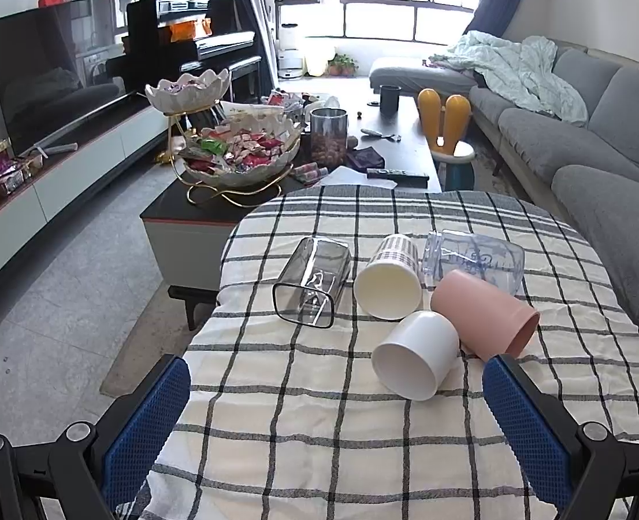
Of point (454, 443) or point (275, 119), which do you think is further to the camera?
point (275, 119)

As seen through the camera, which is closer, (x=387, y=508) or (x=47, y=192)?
(x=387, y=508)

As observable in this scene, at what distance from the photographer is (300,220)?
1.796 ft

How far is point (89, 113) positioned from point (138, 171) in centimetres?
50.2

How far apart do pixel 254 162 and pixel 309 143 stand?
259 mm

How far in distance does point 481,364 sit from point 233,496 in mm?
271

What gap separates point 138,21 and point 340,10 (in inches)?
118.64

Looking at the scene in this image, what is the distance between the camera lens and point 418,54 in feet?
13.184

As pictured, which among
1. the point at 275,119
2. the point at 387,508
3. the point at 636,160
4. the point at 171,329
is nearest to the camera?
the point at 387,508

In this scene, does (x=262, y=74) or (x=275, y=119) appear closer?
(x=275, y=119)

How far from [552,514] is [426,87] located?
2542mm

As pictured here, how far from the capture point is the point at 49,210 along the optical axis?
122.0cm

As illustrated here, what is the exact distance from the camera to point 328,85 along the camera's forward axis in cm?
374.4

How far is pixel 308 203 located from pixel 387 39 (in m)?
4.504

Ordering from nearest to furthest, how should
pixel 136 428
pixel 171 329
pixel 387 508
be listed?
pixel 136 428
pixel 387 508
pixel 171 329

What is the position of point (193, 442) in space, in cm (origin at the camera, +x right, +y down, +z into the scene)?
(-11.4, 16.3, 27.5)

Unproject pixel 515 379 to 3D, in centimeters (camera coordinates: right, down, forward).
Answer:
(5.5, 3.4, 8.5)

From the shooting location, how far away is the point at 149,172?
6.385 ft

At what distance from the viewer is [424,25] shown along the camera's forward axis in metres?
3.780

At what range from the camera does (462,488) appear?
0.233 metres

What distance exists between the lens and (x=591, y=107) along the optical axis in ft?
4.827

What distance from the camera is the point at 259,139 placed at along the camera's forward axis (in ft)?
2.705

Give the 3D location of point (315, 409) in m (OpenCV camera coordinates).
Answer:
(-0.004, 0.136, 0.305)
